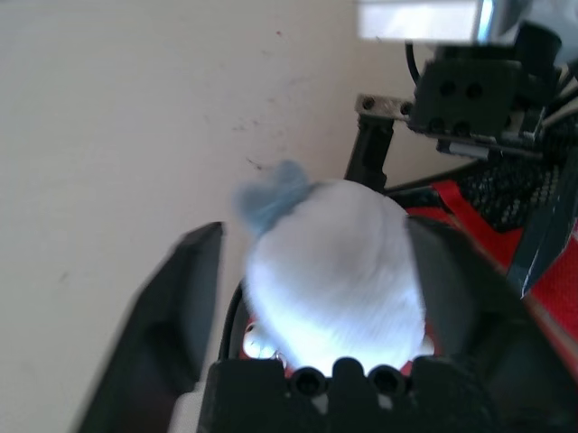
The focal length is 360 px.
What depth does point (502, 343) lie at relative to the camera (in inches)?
2.99

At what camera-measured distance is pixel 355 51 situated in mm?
321

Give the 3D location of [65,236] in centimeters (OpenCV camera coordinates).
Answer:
(-17.1, 1.5, 27.3)

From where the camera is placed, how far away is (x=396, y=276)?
13.0 cm

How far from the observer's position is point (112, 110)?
13.64 inches

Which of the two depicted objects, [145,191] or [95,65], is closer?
[145,191]

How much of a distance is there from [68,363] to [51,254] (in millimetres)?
88

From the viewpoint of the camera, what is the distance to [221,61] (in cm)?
35.3

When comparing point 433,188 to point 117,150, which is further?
point 117,150

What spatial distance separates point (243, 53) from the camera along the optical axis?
353mm

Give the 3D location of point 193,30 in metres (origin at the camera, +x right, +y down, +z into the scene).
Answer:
(-0.105, -0.207, 0.393)

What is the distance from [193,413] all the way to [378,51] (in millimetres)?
311

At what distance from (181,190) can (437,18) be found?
8.74 inches

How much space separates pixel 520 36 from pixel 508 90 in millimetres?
35

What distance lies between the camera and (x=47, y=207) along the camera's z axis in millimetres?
293

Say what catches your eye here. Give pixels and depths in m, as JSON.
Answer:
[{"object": "pouch", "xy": [333, 271], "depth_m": 0.130}]

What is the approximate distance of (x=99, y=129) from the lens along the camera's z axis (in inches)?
13.18
